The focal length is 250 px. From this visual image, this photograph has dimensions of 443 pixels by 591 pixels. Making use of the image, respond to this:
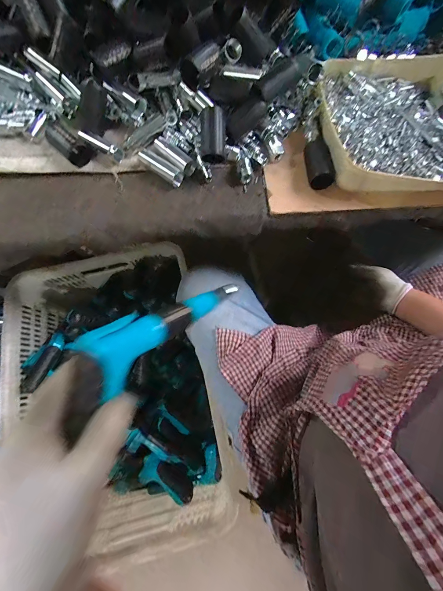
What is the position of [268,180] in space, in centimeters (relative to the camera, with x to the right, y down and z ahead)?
(7.0, -17.0, 36.4)

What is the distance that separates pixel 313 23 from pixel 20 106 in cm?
47.4

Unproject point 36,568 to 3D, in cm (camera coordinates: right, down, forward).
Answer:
(-10.6, 15.6, 15.3)

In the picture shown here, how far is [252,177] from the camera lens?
0.360 metres

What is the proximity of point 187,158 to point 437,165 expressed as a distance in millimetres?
341

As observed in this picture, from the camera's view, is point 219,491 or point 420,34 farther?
point 219,491

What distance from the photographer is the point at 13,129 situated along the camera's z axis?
0.390m

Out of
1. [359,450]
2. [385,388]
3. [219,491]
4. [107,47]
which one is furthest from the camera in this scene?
[219,491]

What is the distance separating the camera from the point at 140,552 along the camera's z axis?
442mm

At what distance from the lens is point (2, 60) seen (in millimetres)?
396

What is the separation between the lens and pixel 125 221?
1.162 ft

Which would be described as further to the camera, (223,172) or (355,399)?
(223,172)

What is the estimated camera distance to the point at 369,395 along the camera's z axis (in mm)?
219

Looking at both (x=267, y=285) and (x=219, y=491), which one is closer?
(x=219, y=491)

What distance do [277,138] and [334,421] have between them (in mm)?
377

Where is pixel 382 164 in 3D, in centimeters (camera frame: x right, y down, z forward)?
(21.1, -17.1, 31.6)

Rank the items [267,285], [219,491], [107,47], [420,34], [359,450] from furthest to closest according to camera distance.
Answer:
[267,285], [219,491], [420,34], [107,47], [359,450]

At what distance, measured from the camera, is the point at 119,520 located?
0.591 metres

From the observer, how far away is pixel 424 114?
371 mm

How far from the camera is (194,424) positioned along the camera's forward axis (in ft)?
2.205

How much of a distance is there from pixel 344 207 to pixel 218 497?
64.7 cm

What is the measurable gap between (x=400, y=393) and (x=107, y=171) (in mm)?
450

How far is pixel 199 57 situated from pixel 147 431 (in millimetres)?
723
